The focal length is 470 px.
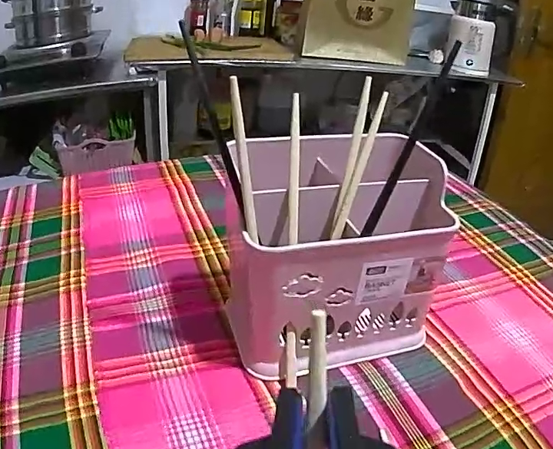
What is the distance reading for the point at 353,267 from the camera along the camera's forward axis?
0.948ft

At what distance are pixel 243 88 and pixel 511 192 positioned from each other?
3.470 ft

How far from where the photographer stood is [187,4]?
145.6 cm

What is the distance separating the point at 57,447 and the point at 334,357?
0.666ft

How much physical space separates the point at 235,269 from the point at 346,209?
0.291ft

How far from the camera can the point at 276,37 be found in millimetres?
1489

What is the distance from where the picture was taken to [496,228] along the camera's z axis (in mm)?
519

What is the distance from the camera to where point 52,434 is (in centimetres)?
26.2

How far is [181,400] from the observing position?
297 mm

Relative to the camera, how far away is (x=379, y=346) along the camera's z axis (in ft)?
1.113

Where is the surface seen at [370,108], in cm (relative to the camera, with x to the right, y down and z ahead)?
(33.5, -42.7, 166.5)

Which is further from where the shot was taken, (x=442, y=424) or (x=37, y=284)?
(x=37, y=284)

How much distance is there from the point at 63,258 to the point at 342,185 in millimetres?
282

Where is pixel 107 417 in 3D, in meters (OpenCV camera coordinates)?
(-0.114, 0.123, 0.278)

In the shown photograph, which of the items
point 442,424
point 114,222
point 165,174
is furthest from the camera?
point 165,174

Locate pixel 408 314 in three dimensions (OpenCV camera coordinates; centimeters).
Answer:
(9.8, 6.5, 33.5)

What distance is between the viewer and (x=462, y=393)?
306 millimetres

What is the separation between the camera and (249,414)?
0.288 m

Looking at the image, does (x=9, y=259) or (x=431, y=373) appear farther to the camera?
(x=9, y=259)

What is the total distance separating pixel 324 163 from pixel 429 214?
0.085m

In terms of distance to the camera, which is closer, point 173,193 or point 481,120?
point 173,193

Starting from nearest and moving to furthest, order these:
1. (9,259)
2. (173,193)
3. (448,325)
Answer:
(448,325) → (9,259) → (173,193)

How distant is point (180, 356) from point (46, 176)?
3.554ft
